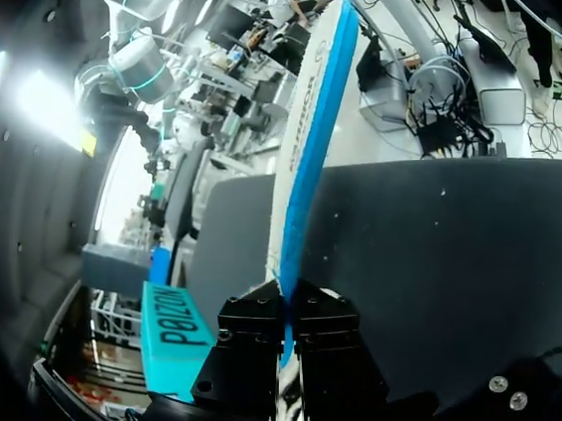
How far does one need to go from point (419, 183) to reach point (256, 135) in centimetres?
235.3

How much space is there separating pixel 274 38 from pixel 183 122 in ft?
10.58

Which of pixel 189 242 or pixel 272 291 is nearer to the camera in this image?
pixel 272 291

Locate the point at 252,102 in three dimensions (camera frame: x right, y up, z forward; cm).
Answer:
(-33.4, 124.1, 218.9)

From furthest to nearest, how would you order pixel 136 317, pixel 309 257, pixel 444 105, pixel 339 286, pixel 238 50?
1. pixel 136 317
2. pixel 238 50
3. pixel 444 105
4. pixel 309 257
5. pixel 339 286

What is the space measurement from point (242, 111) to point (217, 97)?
60.83 inches

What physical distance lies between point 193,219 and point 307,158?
50.34 inches

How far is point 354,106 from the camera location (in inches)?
50.78

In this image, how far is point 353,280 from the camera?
19.8 cm

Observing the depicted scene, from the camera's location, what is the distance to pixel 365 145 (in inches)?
43.58

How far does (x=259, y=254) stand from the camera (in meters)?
0.35

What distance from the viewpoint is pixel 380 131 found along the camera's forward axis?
3.066 feet

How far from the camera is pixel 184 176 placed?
158.2 cm

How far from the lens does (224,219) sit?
0.52 metres

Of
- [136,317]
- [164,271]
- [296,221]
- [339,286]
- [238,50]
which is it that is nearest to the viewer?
[296,221]

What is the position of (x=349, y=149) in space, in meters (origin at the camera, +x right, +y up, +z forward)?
(0.422, 0.379, 1.222)

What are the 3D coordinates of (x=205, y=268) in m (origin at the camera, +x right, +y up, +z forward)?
(-0.213, -0.163, 0.548)

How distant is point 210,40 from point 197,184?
65.08 inches

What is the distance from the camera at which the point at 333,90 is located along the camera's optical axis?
0.198 feet

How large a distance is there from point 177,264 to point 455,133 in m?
1.69

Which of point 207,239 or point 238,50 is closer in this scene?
point 207,239

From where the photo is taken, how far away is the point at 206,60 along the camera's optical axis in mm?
1485

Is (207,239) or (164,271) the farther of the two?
(164,271)
